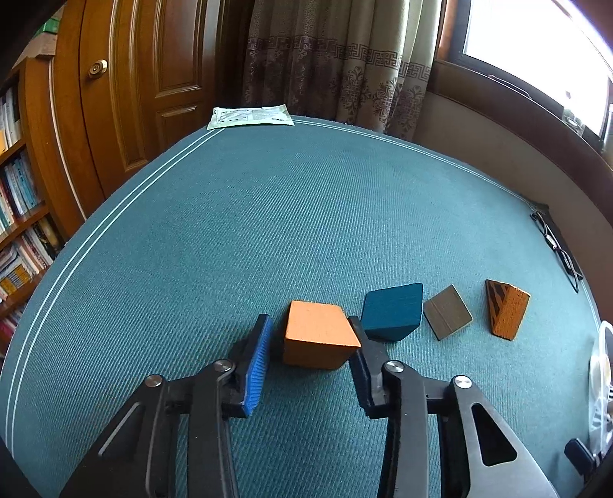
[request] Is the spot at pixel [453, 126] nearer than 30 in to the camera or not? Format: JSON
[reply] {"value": true}
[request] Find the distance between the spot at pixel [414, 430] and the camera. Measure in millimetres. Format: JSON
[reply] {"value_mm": 46}
